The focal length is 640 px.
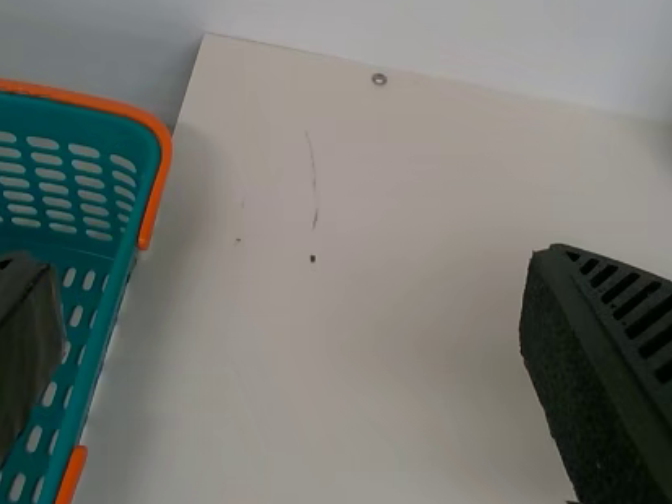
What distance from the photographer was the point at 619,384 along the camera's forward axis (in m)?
0.083

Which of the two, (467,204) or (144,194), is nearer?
(144,194)

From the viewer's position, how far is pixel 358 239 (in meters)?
0.502

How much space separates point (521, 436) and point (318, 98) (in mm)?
327

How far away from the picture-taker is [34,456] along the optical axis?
51.4cm

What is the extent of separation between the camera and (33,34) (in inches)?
23.80

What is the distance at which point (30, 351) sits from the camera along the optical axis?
103 mm

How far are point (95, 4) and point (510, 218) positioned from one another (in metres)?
0.422

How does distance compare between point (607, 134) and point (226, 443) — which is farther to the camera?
point (607, 134)

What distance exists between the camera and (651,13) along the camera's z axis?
0.530 m

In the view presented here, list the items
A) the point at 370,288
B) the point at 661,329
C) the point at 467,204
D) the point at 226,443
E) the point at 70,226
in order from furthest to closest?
1. the point at 70,226
2. the point at 467,204
3. the point at 370,288
4. the point at 226,443
5. the point at 661,329

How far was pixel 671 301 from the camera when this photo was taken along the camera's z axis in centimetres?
9.5

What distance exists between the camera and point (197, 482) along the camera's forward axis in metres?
0.396

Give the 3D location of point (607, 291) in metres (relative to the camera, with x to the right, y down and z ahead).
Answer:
(0.043, 0.006, 0.100)

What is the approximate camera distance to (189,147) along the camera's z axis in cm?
51.9

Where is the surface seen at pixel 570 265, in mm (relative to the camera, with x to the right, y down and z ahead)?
(39, 2, 107)

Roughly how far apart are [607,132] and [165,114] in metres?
0.458

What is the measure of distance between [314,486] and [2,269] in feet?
1.103

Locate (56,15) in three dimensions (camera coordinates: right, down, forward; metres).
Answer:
(-0.265, -0.224, 0.583)

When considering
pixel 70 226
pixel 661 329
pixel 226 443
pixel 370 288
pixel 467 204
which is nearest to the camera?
pixel 661 329

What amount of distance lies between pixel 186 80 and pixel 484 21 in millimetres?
299

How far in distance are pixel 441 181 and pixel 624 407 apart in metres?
0.475

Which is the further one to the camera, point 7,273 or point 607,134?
point 607,134
